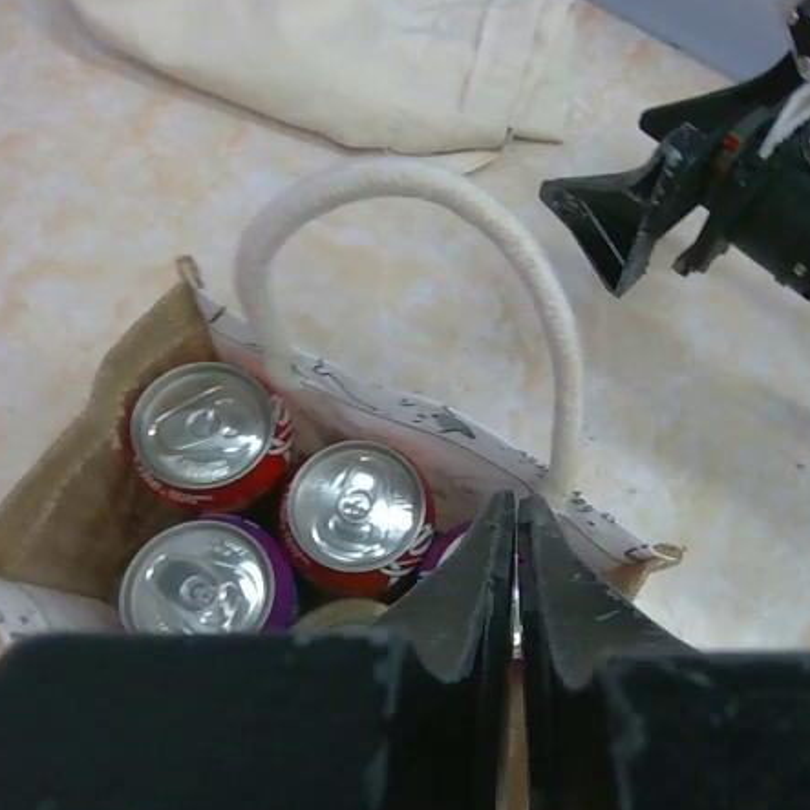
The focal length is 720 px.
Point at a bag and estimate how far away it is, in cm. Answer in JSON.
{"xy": [68, 529], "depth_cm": 25.9}
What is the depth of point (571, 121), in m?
0.53
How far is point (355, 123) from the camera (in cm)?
46.2
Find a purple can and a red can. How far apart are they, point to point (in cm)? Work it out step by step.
Purple can: at (214, 575), depth ≈ 26.8 cm
Red can: at (209, 430), depth ≈ 28.5 cm
Gap across the image ≈ 5.5 cm
Depth gap = 28.5 − 26.8 = 1.7 cm
Distance = √(gap across the image² + depth gap²) = √(5.5² + 1.7²) = 5.8 cm
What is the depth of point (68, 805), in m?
0.03
